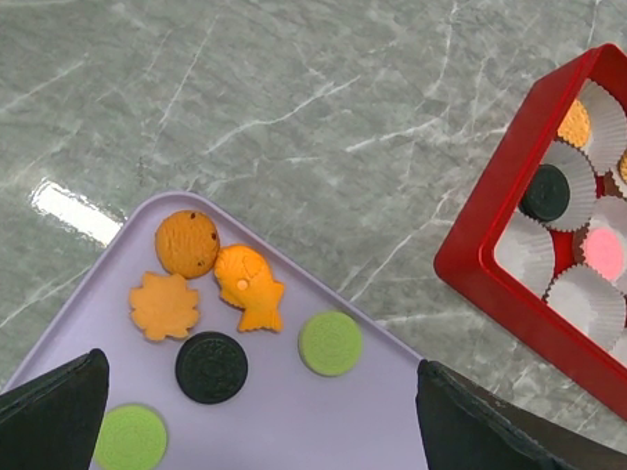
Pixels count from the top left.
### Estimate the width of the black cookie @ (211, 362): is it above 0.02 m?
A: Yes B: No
A

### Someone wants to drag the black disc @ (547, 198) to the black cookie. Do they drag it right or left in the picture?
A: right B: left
B

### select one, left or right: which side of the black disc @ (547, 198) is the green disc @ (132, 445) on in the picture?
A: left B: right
A

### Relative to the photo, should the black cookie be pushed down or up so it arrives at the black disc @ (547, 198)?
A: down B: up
B

